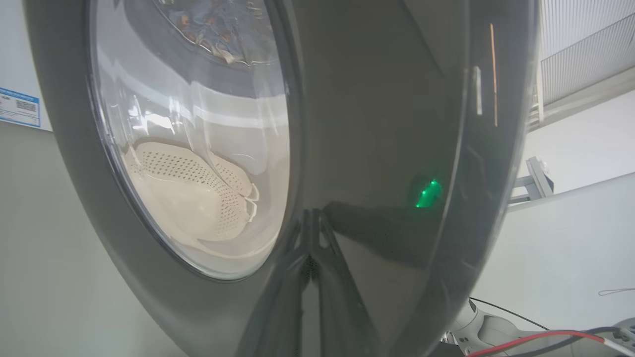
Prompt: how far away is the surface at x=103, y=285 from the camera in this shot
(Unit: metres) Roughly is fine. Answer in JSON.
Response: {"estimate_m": 0.46}

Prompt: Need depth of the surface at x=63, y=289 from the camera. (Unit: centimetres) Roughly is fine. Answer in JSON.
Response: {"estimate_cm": 41}

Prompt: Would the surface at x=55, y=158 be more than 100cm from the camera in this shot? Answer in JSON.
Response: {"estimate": false}

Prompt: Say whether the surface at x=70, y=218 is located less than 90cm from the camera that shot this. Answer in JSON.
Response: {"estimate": true}

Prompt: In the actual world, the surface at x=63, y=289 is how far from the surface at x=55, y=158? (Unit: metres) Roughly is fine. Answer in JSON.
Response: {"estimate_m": 0.27}

